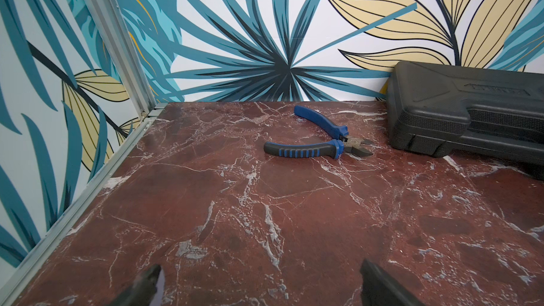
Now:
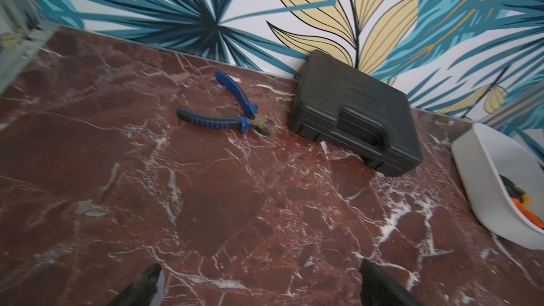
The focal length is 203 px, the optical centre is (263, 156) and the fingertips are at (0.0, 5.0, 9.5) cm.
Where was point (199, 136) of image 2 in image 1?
[289, 168]
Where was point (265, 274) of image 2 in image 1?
out of view
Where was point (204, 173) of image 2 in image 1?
[302, 206]
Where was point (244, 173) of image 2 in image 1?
[352, 203]
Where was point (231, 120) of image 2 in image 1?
[322, 145]
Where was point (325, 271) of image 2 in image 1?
out of view
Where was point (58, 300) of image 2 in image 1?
out of view
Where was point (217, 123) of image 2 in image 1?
[307, 150]
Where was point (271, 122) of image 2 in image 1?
[368, 142]
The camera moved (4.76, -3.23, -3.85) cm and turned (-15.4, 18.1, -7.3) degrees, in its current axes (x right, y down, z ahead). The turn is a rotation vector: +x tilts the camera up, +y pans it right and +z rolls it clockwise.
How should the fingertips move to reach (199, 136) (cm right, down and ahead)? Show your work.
Match in image 1: (289, 168)
Lens distortion: small
Corrected for the turn = (289, 168) rotated by (15.4, -18.1, 7.3) degrees = (226, 111)
Shift in x = 226 − 199 = 27 px
Pixels from centre = 226 − 263 = -37 px
Depth = (focal length × move right − pixels from centre × move ahead) ÷ shift = (203 × 4.76 − (-37) × (-3.85)) ÷ 27 = (966.28 − 142.45) ÷ 27 = 823.83 ÷ 27 = 30.5 cm
Right of the camera ≈ -9.6 cm
Down from the camera ≈ -2.8 cm
From the fingertips = (right, down, depth) − fingertips = (-9.6, -2.8, 30.5) − (0.0, 5.0, 9.5) = (-9.6, -7.8, 21.0) cm
Would closing now pinch that exact spot? no
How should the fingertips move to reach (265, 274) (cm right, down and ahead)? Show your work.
Match in image 1: out of view, so can't triangulate
Estimated depth ≈ 23.6 cm
Right of the camera ≈ 0.3 cm
Down from the camera ≈ 12.9 cm
From the fingertips = (right, down, depth) − fingertips = (0.3, 12.9, 23.6) − (0.0, 5.0, 9.5) = (0.3, 7.9, 14.1) cm
Would closing now pinch that exact spot? no
